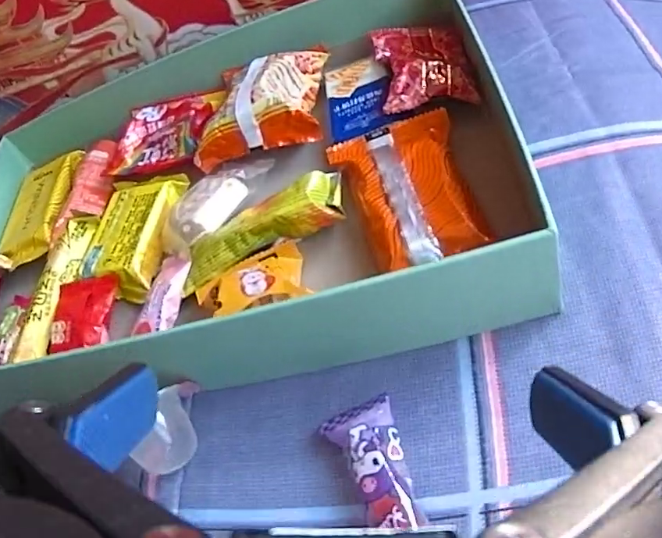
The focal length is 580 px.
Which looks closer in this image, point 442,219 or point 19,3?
point 442,219

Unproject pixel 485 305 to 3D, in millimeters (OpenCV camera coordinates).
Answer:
(63, 15, 230)

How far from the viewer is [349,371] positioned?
262mm

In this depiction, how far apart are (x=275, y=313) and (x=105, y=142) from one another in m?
0.279

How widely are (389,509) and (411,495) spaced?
0.033ft

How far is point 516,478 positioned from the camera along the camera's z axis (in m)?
0.207

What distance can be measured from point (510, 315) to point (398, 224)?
0.218 feet

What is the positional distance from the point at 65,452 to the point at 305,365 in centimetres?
19.0

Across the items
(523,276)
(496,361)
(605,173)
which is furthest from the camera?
(605,173)

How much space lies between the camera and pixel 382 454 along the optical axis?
0.217 m

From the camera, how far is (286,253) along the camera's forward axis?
294mm

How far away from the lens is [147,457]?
265 mm

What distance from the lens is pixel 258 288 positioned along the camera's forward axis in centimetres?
26.1

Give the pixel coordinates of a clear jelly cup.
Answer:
(168,431)

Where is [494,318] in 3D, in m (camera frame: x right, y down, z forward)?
(0.069, 0.022, 0.238)

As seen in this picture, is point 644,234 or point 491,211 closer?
point 644,234

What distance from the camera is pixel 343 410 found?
0.252 m

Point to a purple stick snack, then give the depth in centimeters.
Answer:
(379,466), 21.4 centimeters

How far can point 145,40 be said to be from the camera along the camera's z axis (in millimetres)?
397

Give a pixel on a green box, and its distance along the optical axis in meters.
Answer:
(289, 341), 0.244 meters
